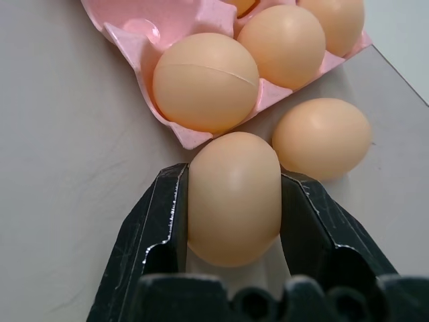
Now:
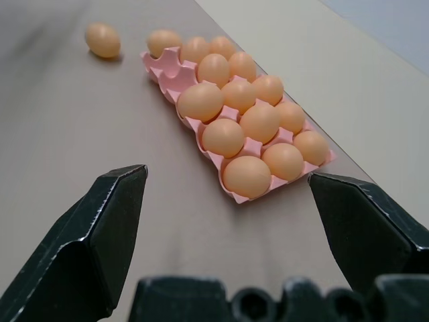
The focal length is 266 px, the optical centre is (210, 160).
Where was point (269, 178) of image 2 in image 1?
[256, 87]
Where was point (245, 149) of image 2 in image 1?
[199, 19]
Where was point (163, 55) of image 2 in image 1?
out of view
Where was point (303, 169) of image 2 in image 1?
[320, 66]
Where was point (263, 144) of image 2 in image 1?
[239, 12]
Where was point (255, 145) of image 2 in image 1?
[222, 11]
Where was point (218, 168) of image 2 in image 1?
[137, 66]
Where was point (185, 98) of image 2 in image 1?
out of view
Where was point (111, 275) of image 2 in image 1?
on the gripper
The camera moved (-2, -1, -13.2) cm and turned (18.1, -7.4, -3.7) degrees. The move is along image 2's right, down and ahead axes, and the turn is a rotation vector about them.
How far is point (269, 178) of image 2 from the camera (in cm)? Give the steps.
In image 1: (256, 87)
Lens distortion: small
With the camera's turn undone = (256, 87) rotated by (-18.1, 7.4, 3.7) degrees = (292, 176)
Shift in x = 292 − 269 = 23 px
Pixels from centre = 292 − 210 = 82 px
Depth = (focal length × move right − pixels from centre × move ahead) / shift = (266 × (-2) − 82 × (-13.2)) / 23 = (-532 − (-1082.4)) / 23 = 550.4 / 23 = 23.9 cm
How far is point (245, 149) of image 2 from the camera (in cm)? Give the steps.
In image 1: (199, 19)
Lens distortion: small
With the camera's turn undone = (199, 19) rotated by (-18.1, 7.4, 3.7) degrees = (239, 114)
Shift in y = 114 − 149 = -35 px
Pixels from centre = 114 − 160 = -46 px
Depth = (focal length × move down − pixels from centre × move ahead) / shift = (266 × (-1) − (-46) × (-13.2)) / (-35) = (-266 − 607.2) / (-35) = -873.2 / (-35) = 24.9 cm
